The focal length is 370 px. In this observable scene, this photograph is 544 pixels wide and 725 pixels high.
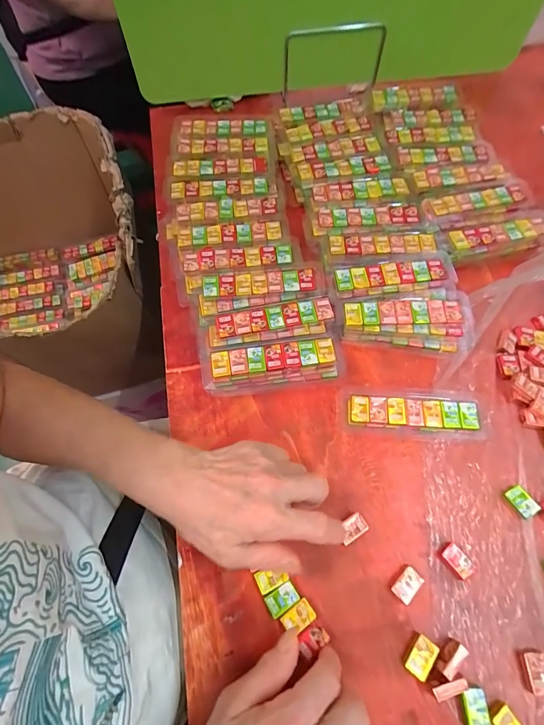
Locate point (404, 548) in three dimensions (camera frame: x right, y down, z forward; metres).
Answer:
(0.114, 0.160, 0.318)

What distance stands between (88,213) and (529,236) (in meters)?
0.824

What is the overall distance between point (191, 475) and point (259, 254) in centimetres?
25.2

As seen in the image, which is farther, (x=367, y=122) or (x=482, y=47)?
(x=482, y=47)

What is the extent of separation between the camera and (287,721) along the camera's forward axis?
0.222m

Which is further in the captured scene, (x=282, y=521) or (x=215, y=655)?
(x=215, y=655)

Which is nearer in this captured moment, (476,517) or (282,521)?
(282,521)

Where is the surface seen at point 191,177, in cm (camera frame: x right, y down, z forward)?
(-10.5, -24.1, 48.0)

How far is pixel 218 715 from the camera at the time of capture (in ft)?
0.778

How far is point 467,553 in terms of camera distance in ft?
1.036

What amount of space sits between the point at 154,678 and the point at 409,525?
0.234m

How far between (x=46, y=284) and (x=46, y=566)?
0.732 metres

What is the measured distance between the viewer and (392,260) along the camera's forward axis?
415 mm

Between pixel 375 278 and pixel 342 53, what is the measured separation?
1.456ft

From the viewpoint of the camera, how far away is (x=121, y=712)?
0.251 m

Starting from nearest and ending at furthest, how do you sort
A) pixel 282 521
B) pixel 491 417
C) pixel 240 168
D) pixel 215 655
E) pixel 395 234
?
1. pixel 282 521
2. pixel 215 655
3. pixel 491 417
4. pixel 395 234
5. pixel 240 168

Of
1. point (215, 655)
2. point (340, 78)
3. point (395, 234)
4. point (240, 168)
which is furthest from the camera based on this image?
point (340, 78)

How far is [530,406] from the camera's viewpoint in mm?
359

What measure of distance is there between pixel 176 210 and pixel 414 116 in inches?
14.56

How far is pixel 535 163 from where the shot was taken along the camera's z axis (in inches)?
20.90

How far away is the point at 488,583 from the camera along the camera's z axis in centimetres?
30.7

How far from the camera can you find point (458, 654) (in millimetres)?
276

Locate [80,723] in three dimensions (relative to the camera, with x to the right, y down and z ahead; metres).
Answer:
(-0.113, 0.212, 0.220)
